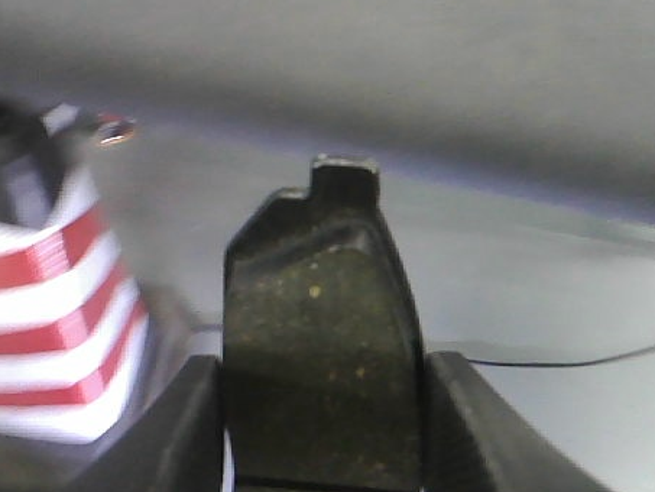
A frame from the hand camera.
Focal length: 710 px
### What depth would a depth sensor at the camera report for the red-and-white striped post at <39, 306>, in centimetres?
83.3

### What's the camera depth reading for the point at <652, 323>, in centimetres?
146.4

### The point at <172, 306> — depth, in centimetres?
126.0

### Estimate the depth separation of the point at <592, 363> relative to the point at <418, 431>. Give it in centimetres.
126.7

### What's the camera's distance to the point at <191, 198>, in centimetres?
144.7

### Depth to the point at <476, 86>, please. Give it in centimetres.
56.0

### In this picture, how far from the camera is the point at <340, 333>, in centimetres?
11.6

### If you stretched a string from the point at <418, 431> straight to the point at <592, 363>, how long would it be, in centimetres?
137.4

